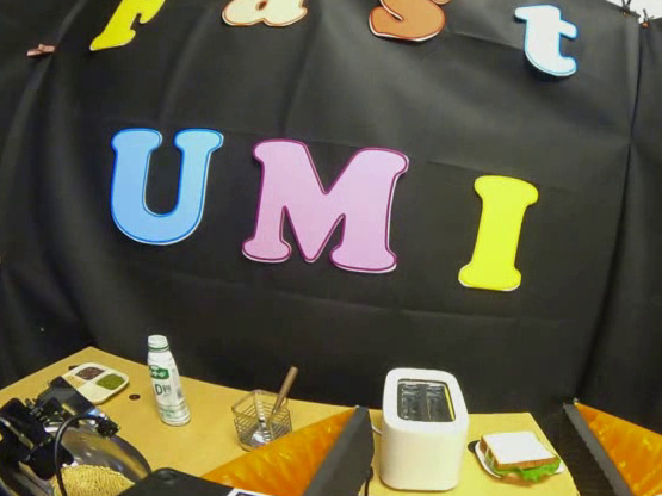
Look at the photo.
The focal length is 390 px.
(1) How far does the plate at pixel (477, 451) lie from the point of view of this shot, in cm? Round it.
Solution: 57 cm.
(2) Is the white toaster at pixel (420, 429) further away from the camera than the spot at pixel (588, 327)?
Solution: No
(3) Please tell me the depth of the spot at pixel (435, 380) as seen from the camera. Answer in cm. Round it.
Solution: The camera is 62 cm from the spot at pixel (435, 380).
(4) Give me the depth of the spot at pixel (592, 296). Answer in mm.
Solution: The depth is 850 mm.
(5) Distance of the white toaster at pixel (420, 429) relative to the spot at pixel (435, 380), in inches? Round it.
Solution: About 7 in, straight-line.
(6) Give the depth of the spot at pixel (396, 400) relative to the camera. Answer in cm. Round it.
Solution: About 55 cm.
